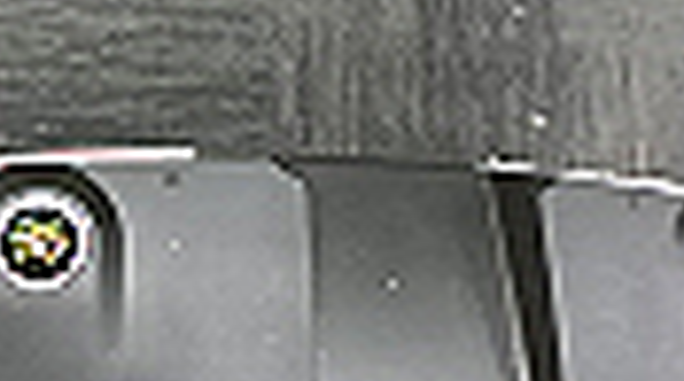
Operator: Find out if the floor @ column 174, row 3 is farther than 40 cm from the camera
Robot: Yes
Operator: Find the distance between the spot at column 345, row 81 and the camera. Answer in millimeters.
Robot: 800 mm
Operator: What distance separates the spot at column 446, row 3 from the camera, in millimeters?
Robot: 871 mm
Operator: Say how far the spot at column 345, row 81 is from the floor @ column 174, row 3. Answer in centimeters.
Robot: 21.0 cm
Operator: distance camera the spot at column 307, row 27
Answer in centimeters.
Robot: 78.2 cm
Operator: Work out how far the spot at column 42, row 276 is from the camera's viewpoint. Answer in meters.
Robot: 0.383 m
